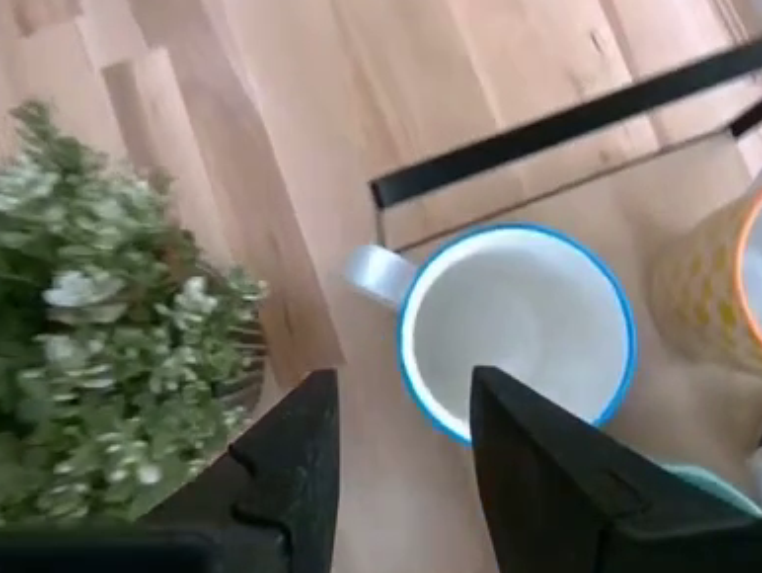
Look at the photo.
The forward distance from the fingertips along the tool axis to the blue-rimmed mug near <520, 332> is 13.1 centimeters.
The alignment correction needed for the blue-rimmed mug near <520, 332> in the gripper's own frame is 5.5 centimeters right and 4.9 centimeters down.
